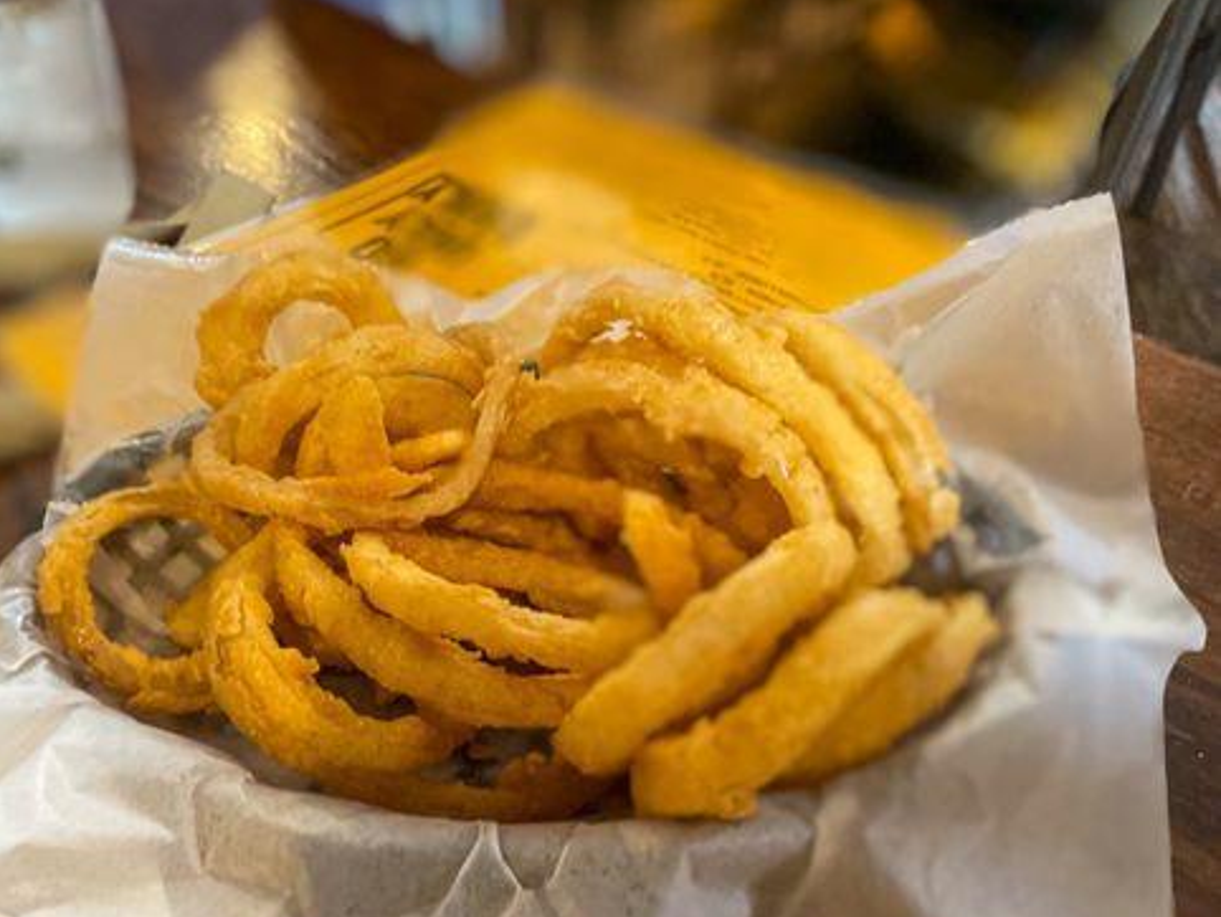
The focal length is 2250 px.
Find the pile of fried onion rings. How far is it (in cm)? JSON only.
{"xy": [540, 556], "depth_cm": 47.8}
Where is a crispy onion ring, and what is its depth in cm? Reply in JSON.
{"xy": [766, 386], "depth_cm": 45.6}
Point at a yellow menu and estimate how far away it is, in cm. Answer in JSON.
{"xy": [568, 216], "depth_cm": 63.3}
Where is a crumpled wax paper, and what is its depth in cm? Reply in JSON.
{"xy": [583, 898], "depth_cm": 45.0}
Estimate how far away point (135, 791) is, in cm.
48.4
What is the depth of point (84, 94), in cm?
83.2
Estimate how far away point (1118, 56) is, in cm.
80.0
